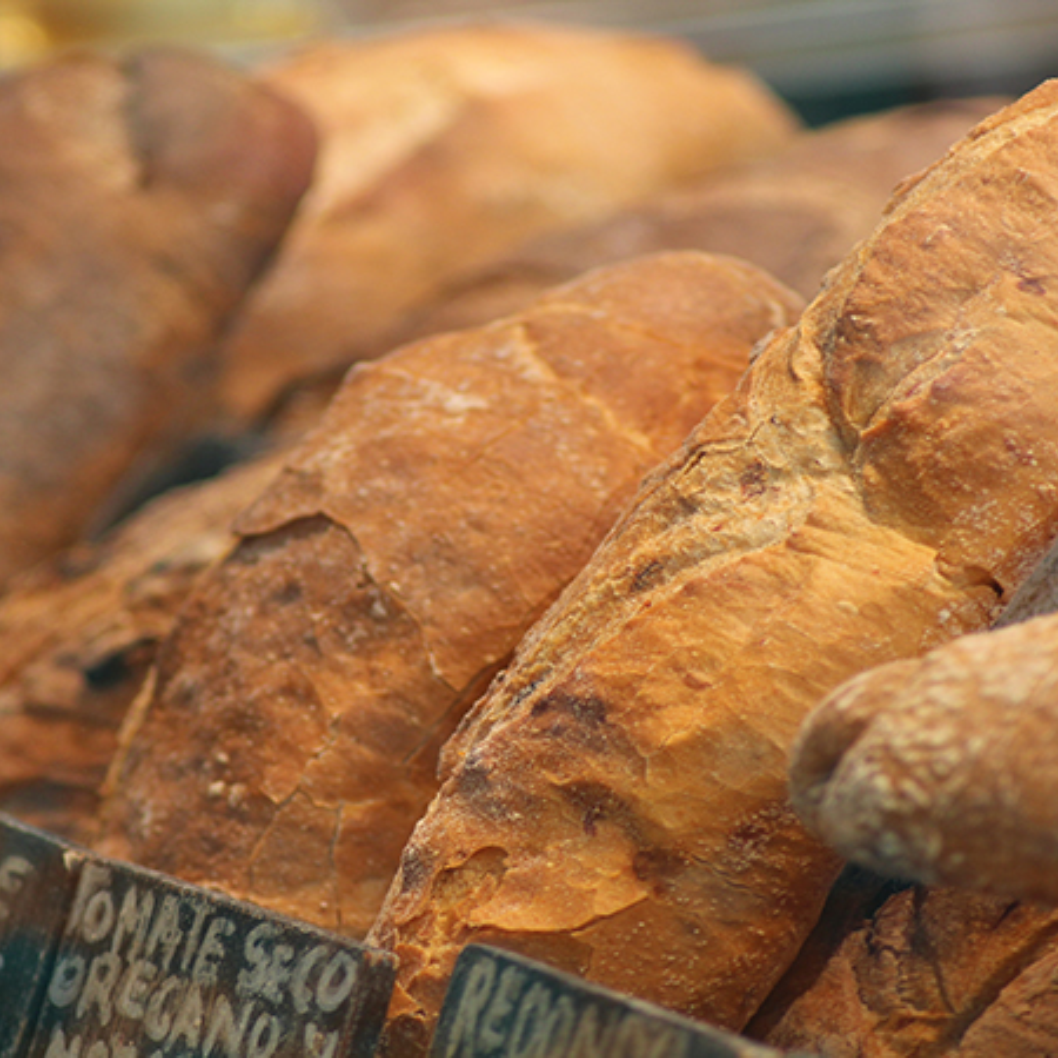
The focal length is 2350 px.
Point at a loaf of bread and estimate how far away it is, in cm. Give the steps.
Pixel: (412, 579)
Edges: (158, 868), (694, 255)
Size in the image = √((694 − 158)² + (868 − 255)²) = 814 px
Actual size ≈ 23.0 cm
Distance from the camera = focal length × actual size / size in the image = 2350 × 23.0 / 814 = 66.4 cm
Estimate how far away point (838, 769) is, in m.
0.511
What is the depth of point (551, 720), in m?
0.581
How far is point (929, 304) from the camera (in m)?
0.571
